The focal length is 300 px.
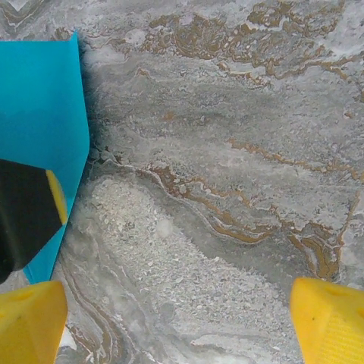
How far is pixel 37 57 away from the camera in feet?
0.736

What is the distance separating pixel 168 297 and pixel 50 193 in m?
0.100

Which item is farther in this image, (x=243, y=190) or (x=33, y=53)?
(x=33, y=53)

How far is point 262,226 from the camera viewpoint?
0.562 ft

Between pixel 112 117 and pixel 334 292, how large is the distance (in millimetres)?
181

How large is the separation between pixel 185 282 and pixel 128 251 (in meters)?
0.047

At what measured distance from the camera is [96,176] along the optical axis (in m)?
0.221

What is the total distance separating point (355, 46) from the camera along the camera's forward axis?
0.155 meters

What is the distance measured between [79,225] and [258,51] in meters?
0.174

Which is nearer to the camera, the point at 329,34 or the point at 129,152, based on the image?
the point at 329,34

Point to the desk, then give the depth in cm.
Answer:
(235,152), 17.9 cm

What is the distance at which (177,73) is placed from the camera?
0.643 ft

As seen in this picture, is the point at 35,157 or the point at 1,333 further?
the point at 35,157

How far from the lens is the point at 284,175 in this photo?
0.548ft

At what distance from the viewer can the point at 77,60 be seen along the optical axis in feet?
0.731

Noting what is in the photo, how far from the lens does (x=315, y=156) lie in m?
0.161

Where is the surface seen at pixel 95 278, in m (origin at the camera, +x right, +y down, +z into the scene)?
(-0.064, 0.071, 0.218)

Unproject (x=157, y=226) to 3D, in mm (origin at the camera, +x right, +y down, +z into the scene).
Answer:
(-17, 30, 199)
